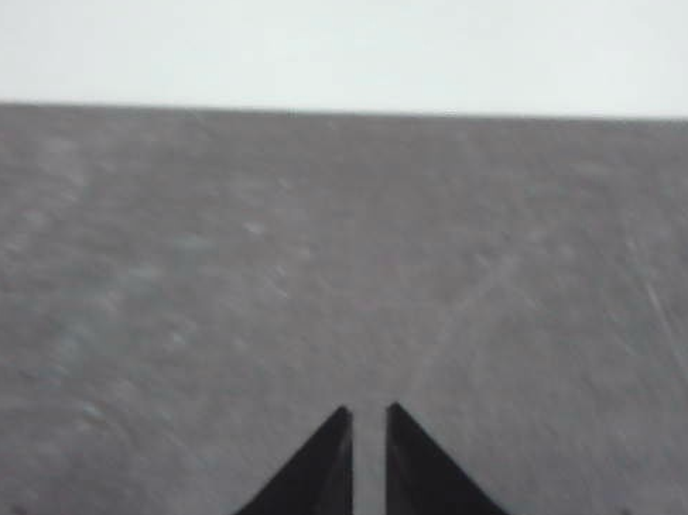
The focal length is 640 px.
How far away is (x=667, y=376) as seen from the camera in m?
0.346

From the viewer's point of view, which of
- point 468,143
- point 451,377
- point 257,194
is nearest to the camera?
point 451,377

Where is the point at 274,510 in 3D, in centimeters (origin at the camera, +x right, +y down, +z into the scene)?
(-0.9, 3.3, 8.4)

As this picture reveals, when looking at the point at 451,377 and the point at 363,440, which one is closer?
the point at 363,440

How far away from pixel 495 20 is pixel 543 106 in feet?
0.370

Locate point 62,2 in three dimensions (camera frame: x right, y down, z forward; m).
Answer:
(-0.279, -0.254, 0.654)

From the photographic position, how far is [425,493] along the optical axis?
0.086 m

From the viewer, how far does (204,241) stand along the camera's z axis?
0.454 m

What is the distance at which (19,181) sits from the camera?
0.528 m

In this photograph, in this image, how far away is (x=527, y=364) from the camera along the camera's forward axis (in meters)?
0.351

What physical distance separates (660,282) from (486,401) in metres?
0.186

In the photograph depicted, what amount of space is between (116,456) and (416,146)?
43.8 cm

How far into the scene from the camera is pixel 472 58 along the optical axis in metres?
0.683

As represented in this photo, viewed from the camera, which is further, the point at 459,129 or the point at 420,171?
the point at 459,129

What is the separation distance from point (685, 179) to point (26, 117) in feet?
2.107

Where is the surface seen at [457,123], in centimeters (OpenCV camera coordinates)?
(12.3, -14.7, 69.6)

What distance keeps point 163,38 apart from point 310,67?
0.152 meters

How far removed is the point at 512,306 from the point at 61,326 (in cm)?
26.8

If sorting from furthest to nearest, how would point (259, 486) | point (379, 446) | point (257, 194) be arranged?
point (257, 194) > point (379, 446) > point (259, 486)

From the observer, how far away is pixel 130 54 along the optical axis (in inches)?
26.80

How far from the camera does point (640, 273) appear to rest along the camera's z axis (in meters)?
0.438

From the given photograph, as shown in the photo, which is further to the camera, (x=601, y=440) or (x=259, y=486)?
(x=601, y=440)

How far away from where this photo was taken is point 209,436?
29.8 centimetres
